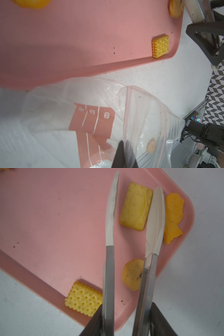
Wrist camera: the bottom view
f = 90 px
The distance between the camera and the dotted cracker at (83, 299) comes out to 127 millimeters.
The distance between the camera and point (95, 237) comes out to 139 millimeters.
The distance between the camera and the pink tray at (45, 223) comes out to 137 millimeters.
